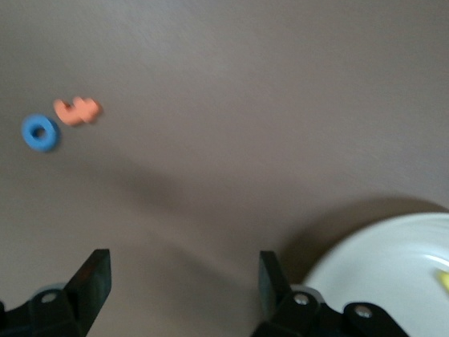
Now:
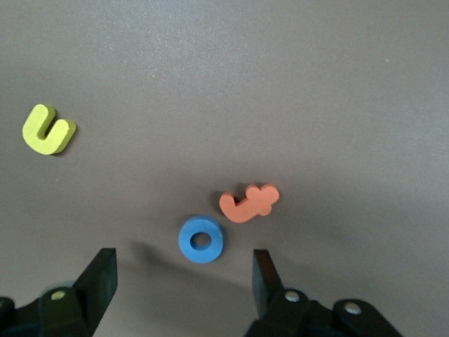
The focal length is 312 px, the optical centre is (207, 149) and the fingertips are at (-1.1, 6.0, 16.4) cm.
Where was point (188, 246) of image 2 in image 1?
[29, 135]
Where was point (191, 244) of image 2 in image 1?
[32, 134]
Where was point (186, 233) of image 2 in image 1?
[29, 125]
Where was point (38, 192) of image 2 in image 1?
out of view
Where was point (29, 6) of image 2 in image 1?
out of view
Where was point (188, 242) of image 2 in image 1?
[30, 132]
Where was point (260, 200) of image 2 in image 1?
[83, 109]
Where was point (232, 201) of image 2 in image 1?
[63, 106]
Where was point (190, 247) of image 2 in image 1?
[31, 136]
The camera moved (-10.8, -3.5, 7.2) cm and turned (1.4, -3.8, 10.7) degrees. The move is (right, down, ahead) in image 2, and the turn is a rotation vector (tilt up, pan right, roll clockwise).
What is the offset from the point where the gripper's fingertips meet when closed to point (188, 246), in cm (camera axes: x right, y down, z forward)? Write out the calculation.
In image 1: (29, 135)
Lens distortion: small
Without the rotation = (29, 135) rotated by (-1.4, 3.8, -10.7) degrees = (56, 173)
Disparity in x = 56 - 188 = -132 px
Pixels from centre = 56 - 207 = -151 px
Depth = (focal length * move right - pixels from centre * move ahead) / disparity = (312 * (-10.8) - (-151) * 7.2) / (-132) = (-3369.6 - (-1087.2)) / (-132) = -2282.4 / (-132) = 17.3 cm
Right of the camera = (x - centre x) * depth / focal length = (188 - 207) * 17.3 / 312 = -1.1 cm
Down from the camera = (y - centre y) * depth / focal length = (246 - 149) * 17.3 / 312 = 5.4 cm
From the fingertips = (right, down, depth) - fingertips = (-1.1, 5.4, 17.3) - (-1.1, 6.0, 16.4) = (0.0, -0.6, 0.9) cm
If I closed now, would that point be between the fingertips? maybe
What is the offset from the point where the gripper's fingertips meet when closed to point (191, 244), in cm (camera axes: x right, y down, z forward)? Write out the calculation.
In image 1: (32, 134)
Lens distortion: small
Without the rotation = (32, 134) rotated by (-1.4, 3.8, -10.7) degrees = (59, 172)
Disparity in x = 59 - 191 = -132 px
Pixels from centre = 59 - 207 = -148 px
Depth = (focal length * move right - pixels from centre * move ahead) / disparity = (312 * (-10.8) - (-148) * 7.2) / (-132) = (-3369.6 - (-1065.6)) / (-132) = -2304 / (-132) = 17.5 cm
Right of the camera = (x - centre x) * depth / focal length = (191 - 207) * 17.5 / 312 = -0.9 cm
Down from the camera = (y - centre y) * depth / focal length = (244 - 149) * 17.5 / 312 = 5.3 cm
From the fingertips = (right, down, depth) - fingertips = (-0.9, 5.3, 17.5) - (-1.1, 6.0, 16.4) = (0.2, -0.7, 1.1) cm
If I closed now, would that point be between the fingertips? maybe
